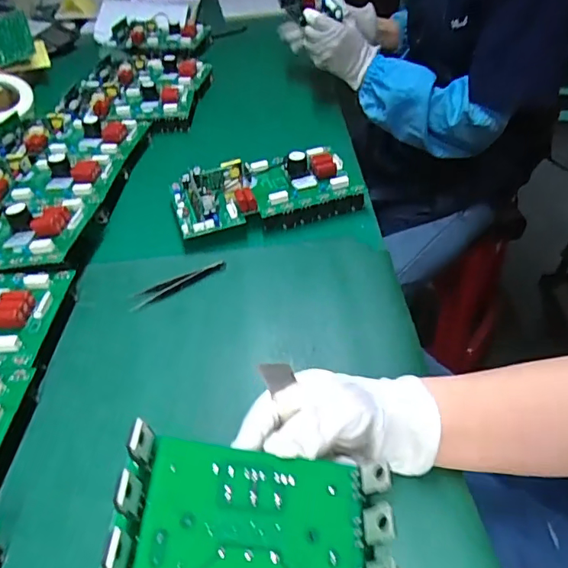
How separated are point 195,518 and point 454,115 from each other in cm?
72.3

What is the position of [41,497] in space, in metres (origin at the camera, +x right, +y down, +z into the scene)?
(-0.181, 0.159, 0.366)

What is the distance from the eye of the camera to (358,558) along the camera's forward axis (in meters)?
0.24

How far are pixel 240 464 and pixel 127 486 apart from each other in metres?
0.06

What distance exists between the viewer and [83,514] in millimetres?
353

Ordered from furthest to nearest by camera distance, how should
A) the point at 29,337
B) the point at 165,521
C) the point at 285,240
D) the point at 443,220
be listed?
1. the point at 443,220
2. the point at 285,240
3. the point at 29,337
4. the point at 165,521

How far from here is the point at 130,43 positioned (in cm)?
107.3

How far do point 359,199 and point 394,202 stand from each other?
35.4 cm

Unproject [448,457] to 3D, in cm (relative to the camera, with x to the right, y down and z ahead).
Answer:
(11.7, 12.3, 34.7)

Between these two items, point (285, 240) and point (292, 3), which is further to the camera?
point (292, 3)

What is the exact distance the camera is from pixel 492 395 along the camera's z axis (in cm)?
35.6

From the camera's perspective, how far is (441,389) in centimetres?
35.2

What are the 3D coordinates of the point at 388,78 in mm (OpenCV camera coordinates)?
(163, -322, 767)

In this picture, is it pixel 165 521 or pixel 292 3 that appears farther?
pixel 292 3

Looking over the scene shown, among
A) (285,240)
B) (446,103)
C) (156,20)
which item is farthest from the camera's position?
(156,20)

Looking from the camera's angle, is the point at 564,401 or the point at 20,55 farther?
the point at 20,55

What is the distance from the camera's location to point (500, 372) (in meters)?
0.38

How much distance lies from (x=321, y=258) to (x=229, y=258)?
0.338ft

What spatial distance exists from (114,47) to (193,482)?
3.588 ft

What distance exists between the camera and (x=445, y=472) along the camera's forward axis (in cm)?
35.7

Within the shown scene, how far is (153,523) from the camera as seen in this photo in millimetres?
224

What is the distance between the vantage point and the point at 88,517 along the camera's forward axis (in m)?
0.35

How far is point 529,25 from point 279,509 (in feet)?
2.66
